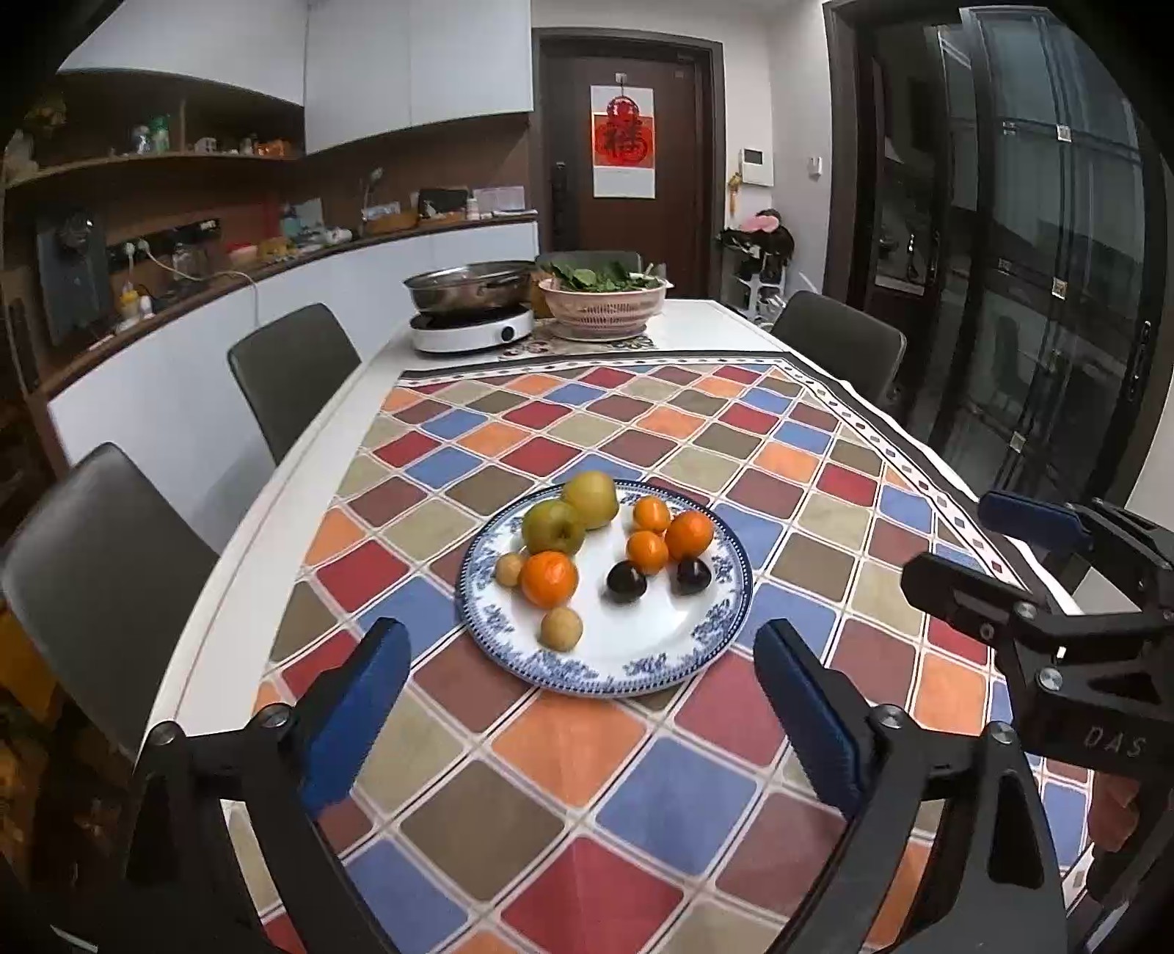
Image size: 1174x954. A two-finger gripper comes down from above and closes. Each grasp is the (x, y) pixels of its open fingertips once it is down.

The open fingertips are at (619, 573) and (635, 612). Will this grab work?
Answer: Yes

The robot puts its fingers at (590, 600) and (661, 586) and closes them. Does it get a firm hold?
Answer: Yes

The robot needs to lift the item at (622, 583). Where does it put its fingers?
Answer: [[593, 591], [659, 594]]

